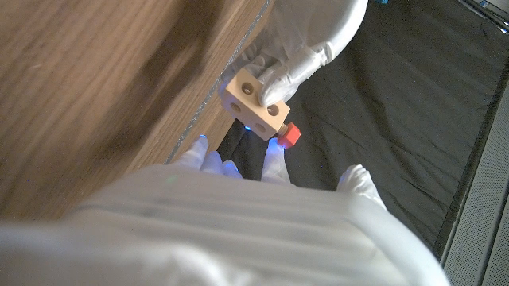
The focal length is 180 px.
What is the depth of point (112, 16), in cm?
14.4
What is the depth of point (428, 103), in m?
0.680
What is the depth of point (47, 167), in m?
0.157
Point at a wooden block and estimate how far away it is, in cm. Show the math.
Position in the image: (264, 118)
Endpoints: (229, 84), (279, 127)
Apparent size = sqrt((279 - 229)**2 + (127 - 84)**2) = 66 px
Real size ~ 6.0 cm
Depth = focal length * real size / apparent size = 180 * 6.0 / 66 = 16.4 cm
